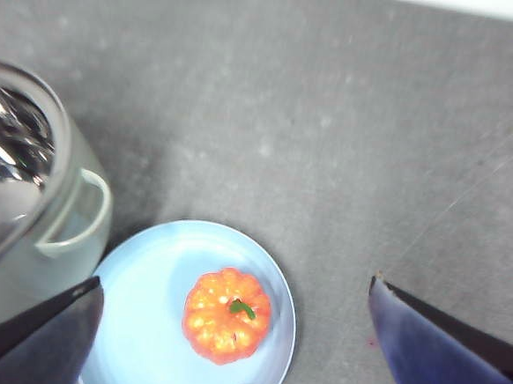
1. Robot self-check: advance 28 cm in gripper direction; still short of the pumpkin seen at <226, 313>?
no
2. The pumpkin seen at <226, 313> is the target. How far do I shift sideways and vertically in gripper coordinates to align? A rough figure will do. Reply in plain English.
You'd move 1 cm to the left and 13 cm down.
